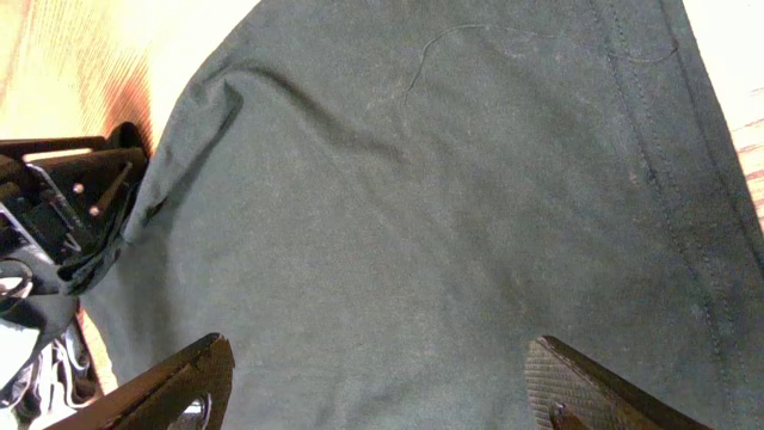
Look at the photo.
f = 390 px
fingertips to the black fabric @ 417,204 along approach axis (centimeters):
11.7
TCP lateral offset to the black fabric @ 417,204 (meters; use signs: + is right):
0.020
